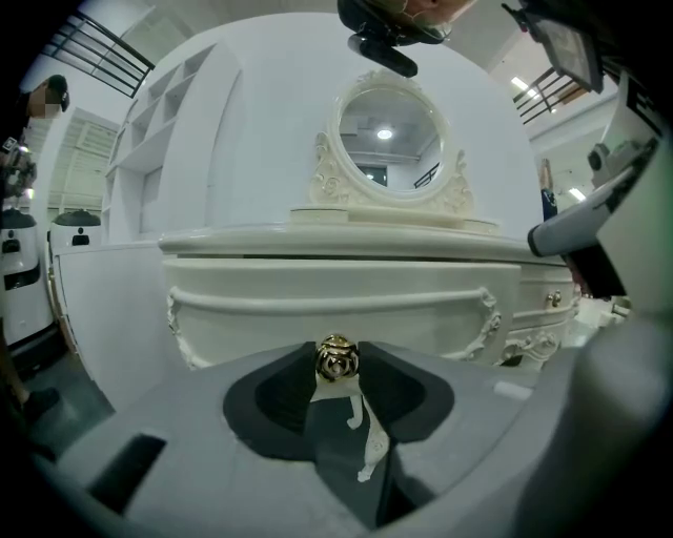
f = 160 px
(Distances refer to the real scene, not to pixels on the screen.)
**Question:** Judging from the image, how far is the spot at pixel (431, 322) from the spot at pixel (326, 285)? Reply in plain English.
**Answer:** In the real scene, the spot at pixel (431, 322) and the spot at pixel (326, 285) are separated by 0.104 m, point to point.

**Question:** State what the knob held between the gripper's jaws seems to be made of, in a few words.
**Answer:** Gold-coloured metal

**Question:** Estimate depth: the gold knob at (337, 358). Reply in plain English.
**Answer:** The estimated depth of the gold knob at (337, 358) from the camera is 0.103 m.

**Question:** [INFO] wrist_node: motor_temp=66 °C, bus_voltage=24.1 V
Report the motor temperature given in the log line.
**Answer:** 66 °C

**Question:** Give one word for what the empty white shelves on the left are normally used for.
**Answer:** Storage

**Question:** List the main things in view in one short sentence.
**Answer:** A cream dresser with drawers and a mirror, white shelves, black railings, robotic equipment and a gripper are in view.

**Question:** What's the spatial distance between the drawer at (337, 299) and the spot at pixel (460, 211)? Reply in plain English.
**Answer:** The distance from the drawer at (337, 299) to the spot at pixel (460, 211) is 0.671 m.

